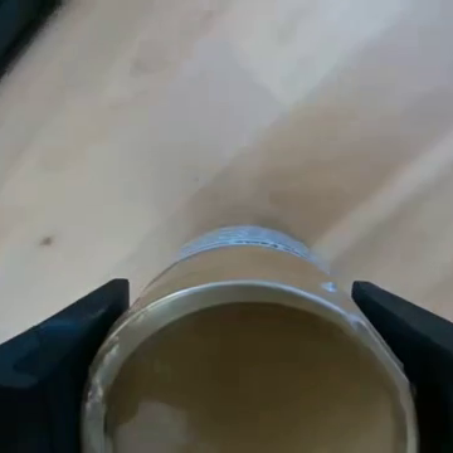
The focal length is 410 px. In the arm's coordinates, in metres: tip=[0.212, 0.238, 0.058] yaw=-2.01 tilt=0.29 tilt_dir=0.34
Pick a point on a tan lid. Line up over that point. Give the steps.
Tan lid: pixel (246, 365)
Going straight down, the gripper lands at: (240, 302)
Gap right in the image: about 0.005 m
Gap up in the image: about -0.005 m
Image right, in the arm's axes = (cos(yaw), sin(yaw)) = (cos(-2.01), sin(-2.01)) = (-0.425, -0.905)
Image up, in the arm's axes = (-sin(yaw), cos(yaw)) = (0.905, -0.425)
Move = gap right * image right + gap up * image up = 0.005 * (-0.425, -0.905) + (-0.005) * (0.905, -0.425) = (-0.007, -0.002) m
Target = tip + move = (0.212, 0.238) + (-0.007, -0.002) = (0.205, 0.236) m
Distance to move = sqrt((-0.007)^2 + (-0.002)^2) = 0.007 m
Lined up already (within 0.02 m)? 0.007 < 0.02, so yes
